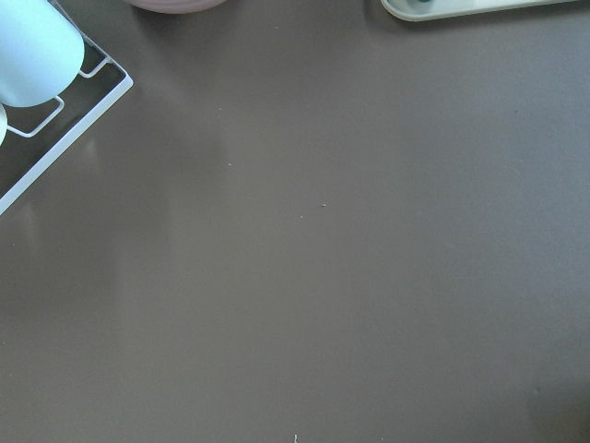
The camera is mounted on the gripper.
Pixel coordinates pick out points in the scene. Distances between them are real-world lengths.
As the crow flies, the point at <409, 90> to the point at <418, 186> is 9.0 cm.
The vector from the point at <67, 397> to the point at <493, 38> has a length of 49.0 cm.
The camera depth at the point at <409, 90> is 39.3 cm.
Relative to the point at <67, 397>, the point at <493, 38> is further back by 5.6 cm.
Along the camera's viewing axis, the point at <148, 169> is 37.7 cm out.
